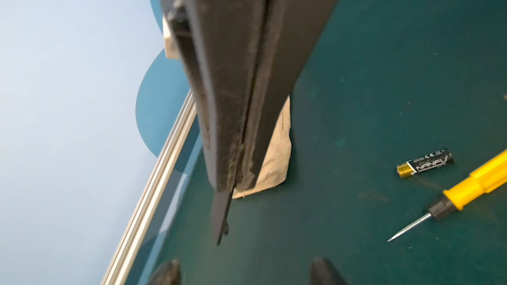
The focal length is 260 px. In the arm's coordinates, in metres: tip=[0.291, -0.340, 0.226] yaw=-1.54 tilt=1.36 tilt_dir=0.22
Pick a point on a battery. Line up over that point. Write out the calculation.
Battery: at (440, 158)
Spot straight below the gripper: below the image
Offset right in the image ≈ 0.070 m
Offset up in the image ≈ 0.123 m
Image right, in the arm's axes = (cos(yaw), sin(yaw)) = (cos(-1.54), sin(-1.54)) = (0.031, -1.000)
Image up, in the arm's axes = (-sin(yaw), cos(yaw)) = (1.000, 0.031)
Move = offset right × image right + offset up × image up = 0.070 × (0.031, -1.000) + 0.123 × (1.000, 0.031) = (0.125, -0.066) m
Goal = tip + move = (0.291, -0.340) + (0.125, -0.066) = (0.416, -0.406) m
Distance to move = √(0.125² + (-0.066)²) = 0.141 m
Already lined up (within 0.02 m)? 0.141 ≥ 0.02, so no
